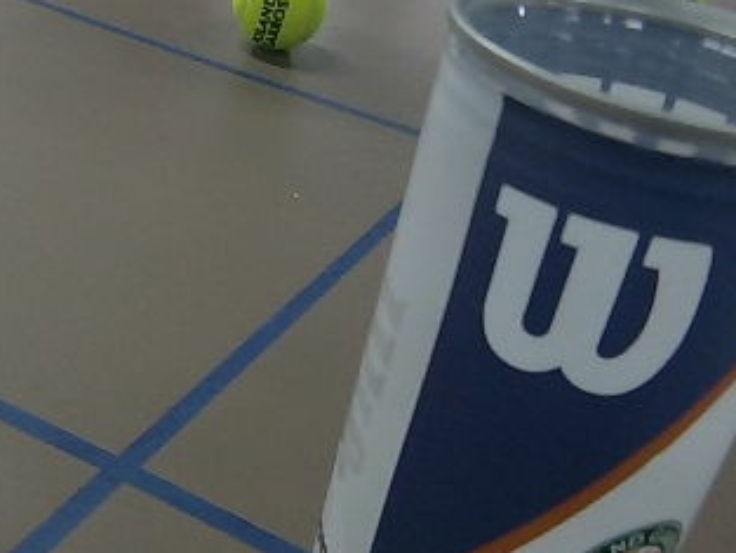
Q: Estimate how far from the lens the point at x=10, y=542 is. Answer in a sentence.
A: The point at x=10, y=542 sits 13.4 in from the camera.
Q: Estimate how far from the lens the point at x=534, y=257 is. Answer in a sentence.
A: The point at x=534, y=257 sits 7.3 in from the camera.
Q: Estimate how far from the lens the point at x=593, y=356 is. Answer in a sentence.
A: The point at x=593, y=356 sits 7.4 in from the camera.
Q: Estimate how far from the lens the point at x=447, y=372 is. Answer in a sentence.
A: The point at x=447, y=372 sits 8.0 in from the camera.
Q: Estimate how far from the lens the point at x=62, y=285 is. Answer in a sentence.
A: The point at x=62, y=285 sits 18.8 in from the camera.
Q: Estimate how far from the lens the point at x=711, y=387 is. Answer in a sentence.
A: The point at x=711, y=387 sits 7.6 in from the camera.
